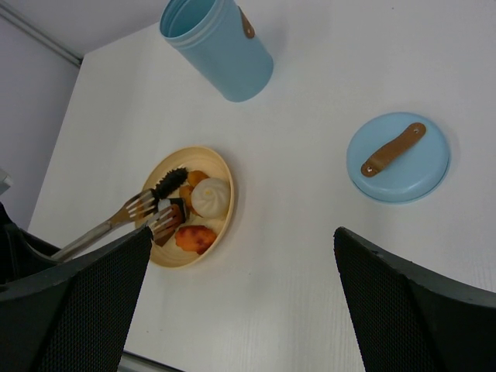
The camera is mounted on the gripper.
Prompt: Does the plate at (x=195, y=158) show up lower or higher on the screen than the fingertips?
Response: higher

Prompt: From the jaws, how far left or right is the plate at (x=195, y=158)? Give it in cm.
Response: left: 8.3 centimetres

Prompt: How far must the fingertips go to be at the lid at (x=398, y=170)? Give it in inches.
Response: 10.0 inches

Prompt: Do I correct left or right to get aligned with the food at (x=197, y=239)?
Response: left

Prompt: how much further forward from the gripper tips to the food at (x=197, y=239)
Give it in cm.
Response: 14.6 centimetres

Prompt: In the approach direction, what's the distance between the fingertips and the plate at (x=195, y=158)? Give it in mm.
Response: 286 millimetres

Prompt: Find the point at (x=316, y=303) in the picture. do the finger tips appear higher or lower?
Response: higher

